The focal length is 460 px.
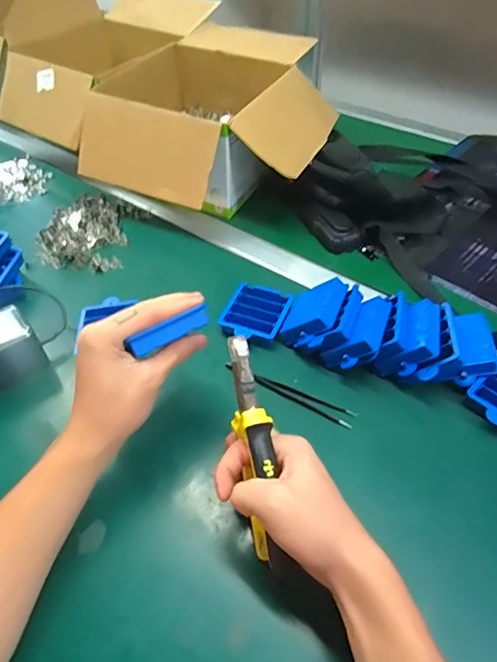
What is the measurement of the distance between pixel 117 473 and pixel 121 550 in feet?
0.24

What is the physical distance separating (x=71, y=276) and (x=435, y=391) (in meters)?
0.43

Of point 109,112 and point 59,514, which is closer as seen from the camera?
point 59,514

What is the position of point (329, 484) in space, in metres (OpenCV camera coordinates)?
(0.055, 0.105, 0.317)

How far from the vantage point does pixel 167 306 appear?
1.167 ft

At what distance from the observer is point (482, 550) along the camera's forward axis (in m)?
0.36

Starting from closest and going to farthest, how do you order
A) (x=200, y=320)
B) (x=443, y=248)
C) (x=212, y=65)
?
1. (x=200, y=320)
2. (x=443, y=248)
3. (x=212, y=65)

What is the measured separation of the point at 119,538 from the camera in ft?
1.32

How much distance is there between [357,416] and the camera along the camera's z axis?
17.09 inches

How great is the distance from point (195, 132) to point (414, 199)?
0.916 ft

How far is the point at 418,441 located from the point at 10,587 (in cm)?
33.4

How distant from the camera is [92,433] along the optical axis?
330 mm

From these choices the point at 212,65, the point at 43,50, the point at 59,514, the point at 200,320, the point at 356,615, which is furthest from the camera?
the point at 43,50

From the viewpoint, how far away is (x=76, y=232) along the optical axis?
0.61m

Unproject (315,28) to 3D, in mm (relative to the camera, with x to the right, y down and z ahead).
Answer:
(118, -536, 822)

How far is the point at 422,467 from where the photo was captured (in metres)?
0.40

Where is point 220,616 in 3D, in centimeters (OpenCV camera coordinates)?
(-2.0, 20.4, 33.2)

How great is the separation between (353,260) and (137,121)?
329 mm

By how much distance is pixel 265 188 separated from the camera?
0.76 meters

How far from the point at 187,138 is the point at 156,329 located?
1.053 feet

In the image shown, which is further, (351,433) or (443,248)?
(443,248)

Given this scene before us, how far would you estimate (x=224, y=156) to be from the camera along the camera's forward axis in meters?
0.57

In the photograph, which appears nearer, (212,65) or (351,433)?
(351,433)
